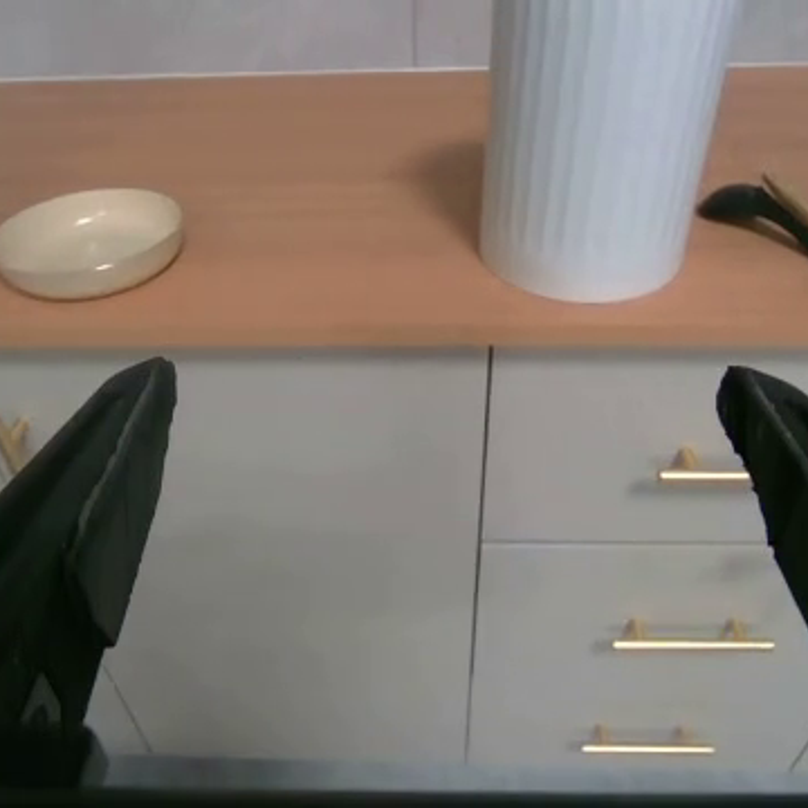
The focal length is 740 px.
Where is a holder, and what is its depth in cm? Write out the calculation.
Pixel: (604, 135)
Edge pixels: (487, 142), (706, 154)
Apparent size = sqrt((706 - 487)**2 + (154 - 142)**2) = 219 px
True size ~ 13.3 cm
Depth = focal length * true size / apparent size = 740 * 13.3 / 219 = 44.9 cm
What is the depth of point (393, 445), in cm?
55.5
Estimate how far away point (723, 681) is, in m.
0.765
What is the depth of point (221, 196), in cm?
63.0
